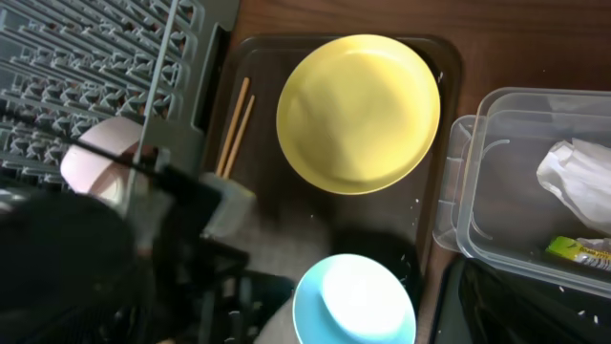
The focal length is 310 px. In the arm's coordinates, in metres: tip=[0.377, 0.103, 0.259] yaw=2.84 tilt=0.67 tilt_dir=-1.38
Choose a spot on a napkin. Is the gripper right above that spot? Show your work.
Napkin: pixel (578, 172)
Spot straight below the gripper: (389, 237)
Error right in the image ≈ 0.167 m
Error up in the image ≈ 0.062 m
Image right, in the arm's axes = (cos(yaw), sin(yaw)) = (cos(2.84), sin(2.84)) = (-0.955, 0.297)
Image up, in the arm's axes = (-sin(yaw), cos(yaw)) = (-0.297, -0.955)
Move = error right × image right + error up × image up = 0.167 × (-0.955, 0.297) + 0.062 × (-0.297, -0.955) = (-0.178, -0.010) m
New position = tip + move = (0.377, 0.103) + (-0.178, -0.010) = (0.199, 0.093) m
Distance to move = √((-0.178)² + (-0.010)²) = 0.178 m
Lined up (within 0.02 m)? 0.178 ≥ 0.02, so no
